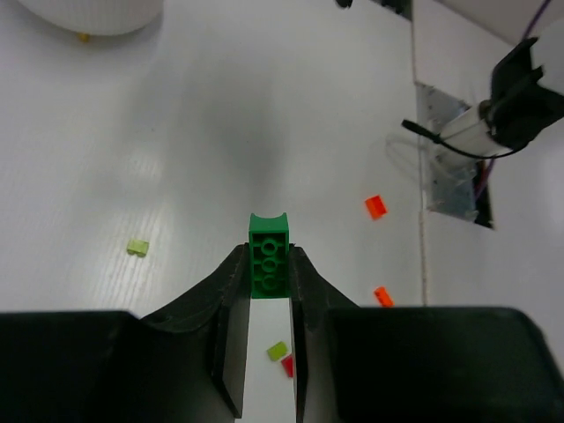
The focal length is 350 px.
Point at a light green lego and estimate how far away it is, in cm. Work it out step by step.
Pixel: (137, 247)
Endpoints: (127, 246), (148, 249)
Size in the image = √((148 − 127)² + (249 − 246)²) = 21 px
Real size ≈ 1.7 cm
Depth = focal length × real size / size in the image = 350 × 1.7 / 21 = 28.3 cm
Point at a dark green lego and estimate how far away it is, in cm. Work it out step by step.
Pixel: (269, 233)
Endpoints: (269, 218), (269, 298)
Size in the image = 298 − 218 = 80 px
Real size ≈ 3.4 cm
Depth = focal length × real size / size in the image = 350 × 3.4 / 80 = 14.9 cm
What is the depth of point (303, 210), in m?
0.369
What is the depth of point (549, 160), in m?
0.593
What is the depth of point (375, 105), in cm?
46.4
